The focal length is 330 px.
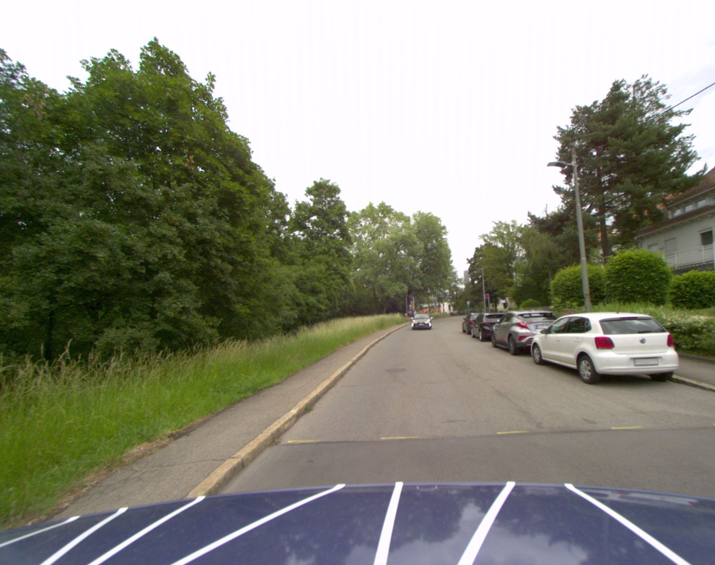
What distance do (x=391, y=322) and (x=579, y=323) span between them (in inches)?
1127

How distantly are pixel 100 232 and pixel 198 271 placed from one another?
2653 millimetres

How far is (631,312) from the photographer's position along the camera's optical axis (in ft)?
18.2

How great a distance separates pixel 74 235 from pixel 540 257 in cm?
3397

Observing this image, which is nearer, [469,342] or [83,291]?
[83,291]

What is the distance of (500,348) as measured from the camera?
760 cm

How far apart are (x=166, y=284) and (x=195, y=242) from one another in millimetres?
1393

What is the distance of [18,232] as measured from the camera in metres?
8.31

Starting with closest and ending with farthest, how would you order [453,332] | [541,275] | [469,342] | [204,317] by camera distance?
[469,342]
[204,317]
[453,332]
[541,275]

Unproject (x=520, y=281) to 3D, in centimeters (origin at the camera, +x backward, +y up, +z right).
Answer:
(-3262, 8, 1710)

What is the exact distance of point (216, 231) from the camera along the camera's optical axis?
10374mm

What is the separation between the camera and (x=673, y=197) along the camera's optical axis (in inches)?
851

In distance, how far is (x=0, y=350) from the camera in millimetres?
7939

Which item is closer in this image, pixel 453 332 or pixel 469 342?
pixel 469 342

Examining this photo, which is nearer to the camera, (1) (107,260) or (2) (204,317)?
(1) (107,260)

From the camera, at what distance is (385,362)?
11.5 meters

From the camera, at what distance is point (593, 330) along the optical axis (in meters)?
6.00

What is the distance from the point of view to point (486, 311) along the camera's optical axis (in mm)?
15304

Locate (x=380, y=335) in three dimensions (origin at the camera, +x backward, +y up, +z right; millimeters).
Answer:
(-22563, -3723, 1756)

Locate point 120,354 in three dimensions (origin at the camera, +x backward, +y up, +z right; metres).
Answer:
(-8.07, -1.67, -5.22)

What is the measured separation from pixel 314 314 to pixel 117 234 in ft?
75.2

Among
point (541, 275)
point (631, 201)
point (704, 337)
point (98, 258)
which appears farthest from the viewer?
point (541, 275)

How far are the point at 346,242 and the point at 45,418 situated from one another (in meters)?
26.1
